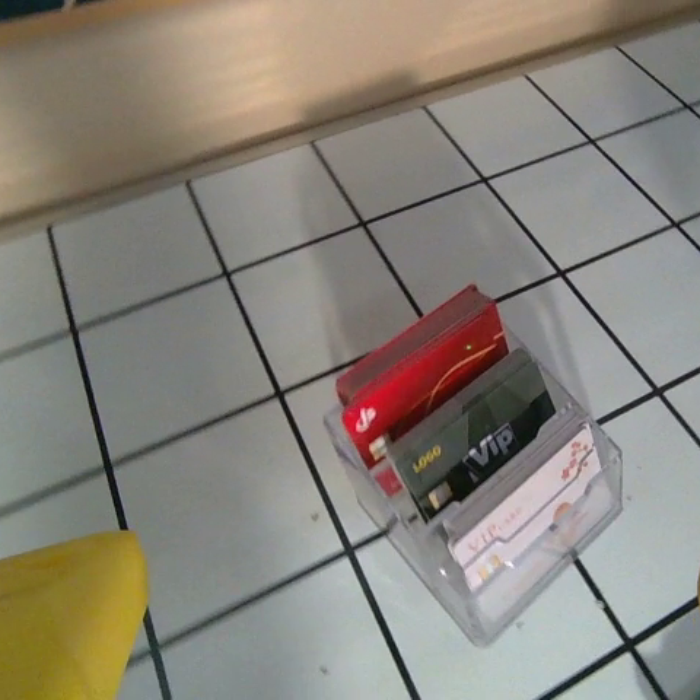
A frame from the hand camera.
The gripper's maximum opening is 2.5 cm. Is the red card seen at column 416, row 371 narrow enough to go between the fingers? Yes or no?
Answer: no
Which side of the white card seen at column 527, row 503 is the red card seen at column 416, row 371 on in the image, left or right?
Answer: left
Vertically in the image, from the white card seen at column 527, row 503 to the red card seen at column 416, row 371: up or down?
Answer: up
